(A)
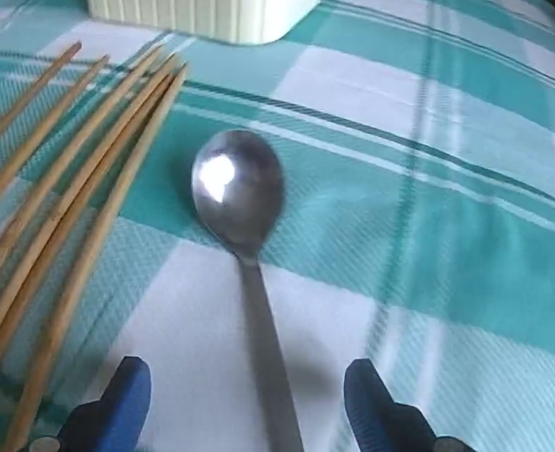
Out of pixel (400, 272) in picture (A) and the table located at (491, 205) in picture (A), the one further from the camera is the table located at (491, 205) in picture (A).
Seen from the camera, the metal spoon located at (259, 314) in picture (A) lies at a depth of six inches.
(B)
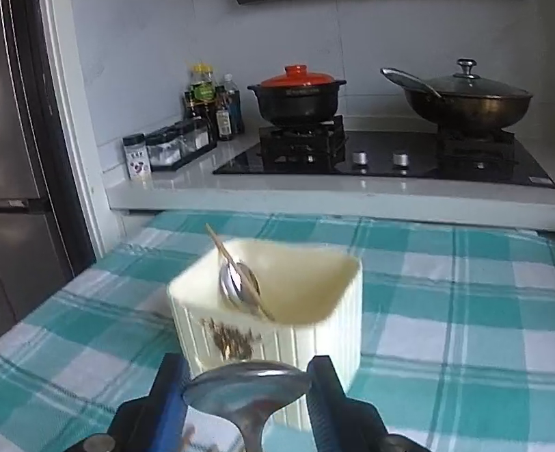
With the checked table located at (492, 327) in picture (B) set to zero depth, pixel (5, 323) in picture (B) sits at thirty-six inches.
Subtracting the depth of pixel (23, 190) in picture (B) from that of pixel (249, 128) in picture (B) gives fifteen inches.
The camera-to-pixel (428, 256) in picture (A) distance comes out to six inches.
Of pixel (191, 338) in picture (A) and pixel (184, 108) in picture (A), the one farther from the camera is pixel (184, 108) in picture (A).
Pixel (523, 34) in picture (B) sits thirty-nine inches from the camera.
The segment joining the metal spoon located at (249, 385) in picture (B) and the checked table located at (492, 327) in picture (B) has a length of eighteen inches.
